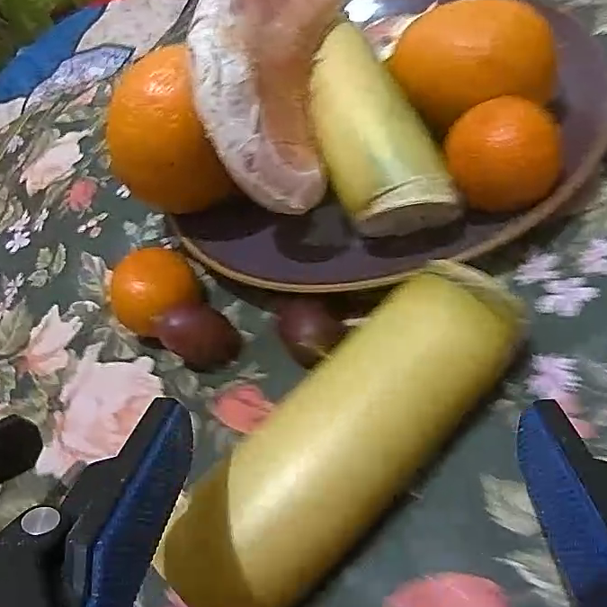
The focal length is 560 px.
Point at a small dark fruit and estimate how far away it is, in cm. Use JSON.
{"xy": [200, 334], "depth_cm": 17.7}
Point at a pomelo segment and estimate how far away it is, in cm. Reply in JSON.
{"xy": [270, 2], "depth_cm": 16.9}
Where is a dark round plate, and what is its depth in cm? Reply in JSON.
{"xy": [290, 254], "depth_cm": 19.8}
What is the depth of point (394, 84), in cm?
18.2
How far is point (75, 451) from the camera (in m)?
0.169
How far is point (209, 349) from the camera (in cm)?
17.8
